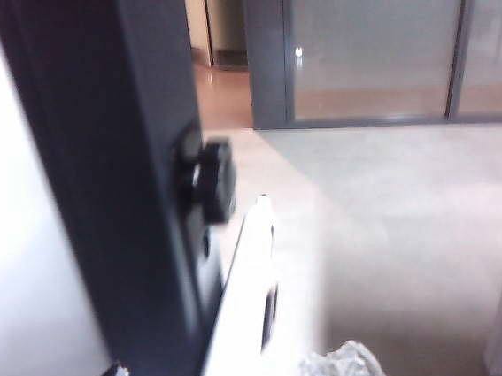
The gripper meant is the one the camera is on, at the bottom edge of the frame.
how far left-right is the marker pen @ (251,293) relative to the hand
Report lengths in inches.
right: 0.3 in
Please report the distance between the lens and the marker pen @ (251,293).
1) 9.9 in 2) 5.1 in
2
